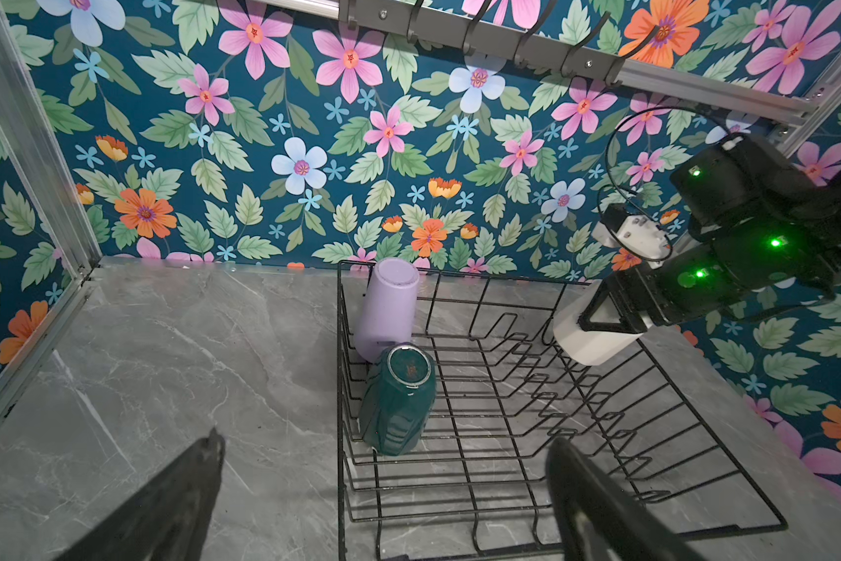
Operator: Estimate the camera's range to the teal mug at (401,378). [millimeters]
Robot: Depth: 334 mm.
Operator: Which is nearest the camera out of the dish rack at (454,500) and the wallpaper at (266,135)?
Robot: Closer: the dish rack
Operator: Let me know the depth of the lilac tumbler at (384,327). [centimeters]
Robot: The lilac tumbler at (384,327) sits about 44.0 cm away.
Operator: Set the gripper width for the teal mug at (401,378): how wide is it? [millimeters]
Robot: About 74 mm across.
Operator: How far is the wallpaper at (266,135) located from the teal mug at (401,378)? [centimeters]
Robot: Close to 38.8 cm.
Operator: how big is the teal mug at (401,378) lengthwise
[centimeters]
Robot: 12.8 cm.
